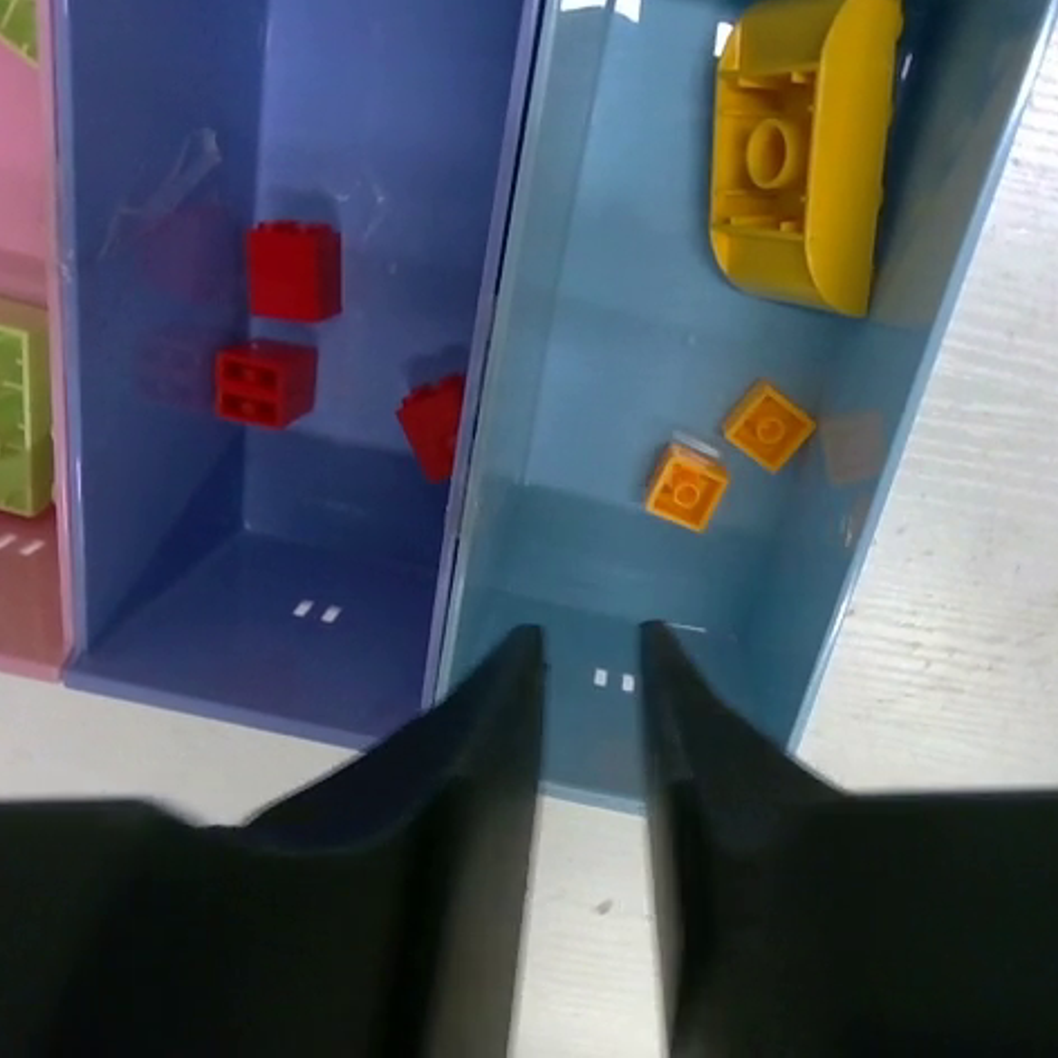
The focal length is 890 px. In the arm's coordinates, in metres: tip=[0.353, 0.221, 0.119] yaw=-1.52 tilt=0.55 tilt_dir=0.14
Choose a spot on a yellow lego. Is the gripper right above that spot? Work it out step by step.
Yellow lego: at (769, 429)
Going straight down, the gripper lands at: (620, 494)
Error right in the image ~ 0.036 m
Error up in the image ~ 0.019 m
Image right, in the arm's axes = (cos(yaw), sin(yaw)) = (cos(-1.52), sin(-1.52)) = (0.051, -0.999)
Image up, in the arm's axes = (-sin(yaw), cos(yaw)) = (0.999, 0.051)
Move = error right * image right + error up * image up = 0.036 * (0.051, -0.999) + 0.019 * (0.999, 0.051) = (0.021, -0.035) m
Target = tip + move = (0.353, 0.221) + (0.021, -0.035) = (0.374, 0.186) m
Distance to move = sqrt(0.021**2 + (-0.035)**2) = 0.041 m
Lined up (within 0.02 m)? 0.041 >= 0.02, so no
